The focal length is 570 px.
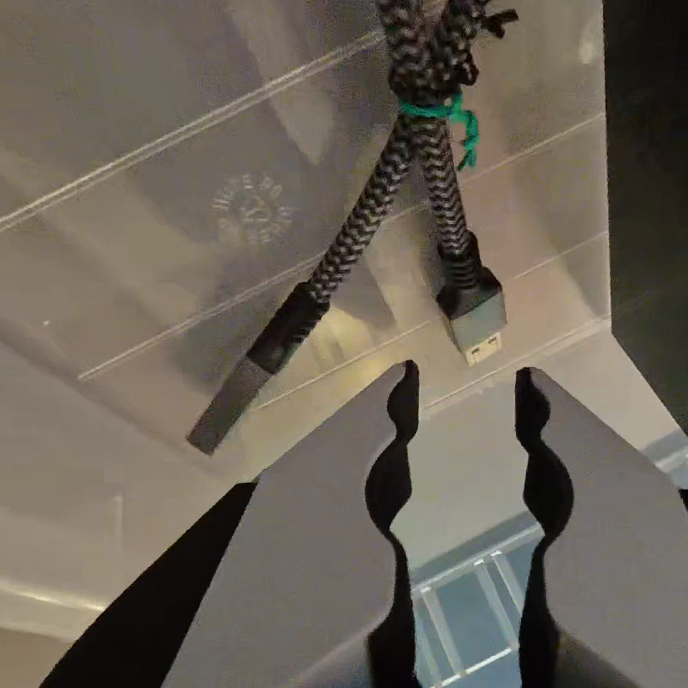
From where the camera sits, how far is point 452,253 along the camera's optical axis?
5.17 inches

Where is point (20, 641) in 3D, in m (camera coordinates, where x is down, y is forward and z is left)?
(0.109, 0.221, 0.111)

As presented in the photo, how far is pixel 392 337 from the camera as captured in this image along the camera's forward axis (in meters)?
0.159

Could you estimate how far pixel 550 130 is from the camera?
4.99 inches

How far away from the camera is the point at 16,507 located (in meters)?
0.169

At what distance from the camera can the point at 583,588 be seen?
67 mm

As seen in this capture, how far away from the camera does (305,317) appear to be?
0.130 meters

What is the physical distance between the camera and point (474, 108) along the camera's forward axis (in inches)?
4.73

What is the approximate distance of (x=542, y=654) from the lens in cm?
6.4

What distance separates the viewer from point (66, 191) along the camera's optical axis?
117 mm
